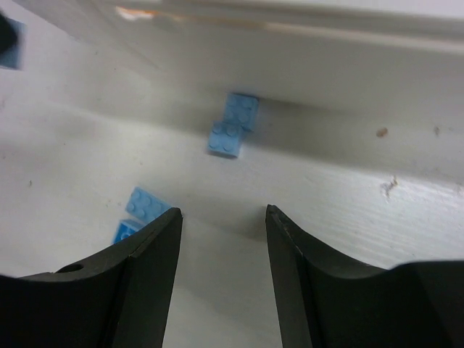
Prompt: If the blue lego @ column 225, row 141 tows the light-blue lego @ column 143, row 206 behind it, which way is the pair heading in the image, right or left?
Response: right

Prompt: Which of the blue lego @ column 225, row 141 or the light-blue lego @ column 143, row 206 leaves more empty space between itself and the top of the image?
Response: the light-blue lego

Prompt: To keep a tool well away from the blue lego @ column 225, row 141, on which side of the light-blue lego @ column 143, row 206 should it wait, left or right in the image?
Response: left

